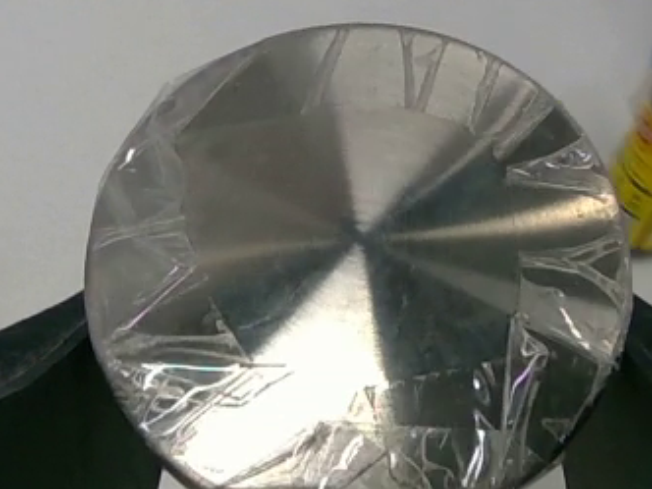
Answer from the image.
Pixel (521, 107) has a depth from the camera of 0.107 m.
The taped silver lid at (358, 270) has a depth from the camera of 0.099 m.
Pixel (319, 452) has a depth from the camera of 0.089 m.
